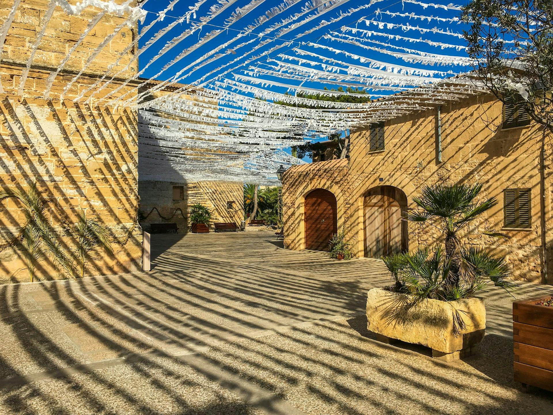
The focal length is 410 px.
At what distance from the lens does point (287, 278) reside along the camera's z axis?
297 inches

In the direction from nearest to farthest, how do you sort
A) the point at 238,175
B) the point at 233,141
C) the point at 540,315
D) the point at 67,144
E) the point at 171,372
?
the point at 540,315
the point at 171,372
the point at 67,144
the point at 233,141
the point at 238,175

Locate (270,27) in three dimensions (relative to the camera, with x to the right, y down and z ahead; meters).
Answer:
(-0.07, -2.02, 4.55)

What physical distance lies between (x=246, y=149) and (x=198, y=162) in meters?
3.45

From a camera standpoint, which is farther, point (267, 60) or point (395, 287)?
point (267, 60)

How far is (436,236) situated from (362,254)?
2340 mm

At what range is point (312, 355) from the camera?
3.57 m

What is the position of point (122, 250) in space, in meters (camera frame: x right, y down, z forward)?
(-3.02, 0.85, 7.98)

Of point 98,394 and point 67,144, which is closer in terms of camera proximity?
point 98,394

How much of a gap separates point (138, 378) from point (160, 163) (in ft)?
37.6

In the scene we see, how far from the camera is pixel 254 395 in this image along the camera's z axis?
276 cm

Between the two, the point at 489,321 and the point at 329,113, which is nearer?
the point at 489,321

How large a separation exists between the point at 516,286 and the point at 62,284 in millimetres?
7621

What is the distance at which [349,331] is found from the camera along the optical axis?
4.24 metres

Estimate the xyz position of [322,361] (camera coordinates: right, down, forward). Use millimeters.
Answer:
(383, 1293, 3410)

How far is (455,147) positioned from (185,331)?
6.79 m

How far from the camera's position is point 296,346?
380 centimetres

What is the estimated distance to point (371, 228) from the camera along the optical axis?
34.6 ft

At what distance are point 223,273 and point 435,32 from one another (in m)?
5.59

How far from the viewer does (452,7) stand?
4.46 metres

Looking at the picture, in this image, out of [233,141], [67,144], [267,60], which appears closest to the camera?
[267,60]

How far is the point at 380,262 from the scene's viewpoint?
9.80 m

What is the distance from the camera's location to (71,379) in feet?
9.95
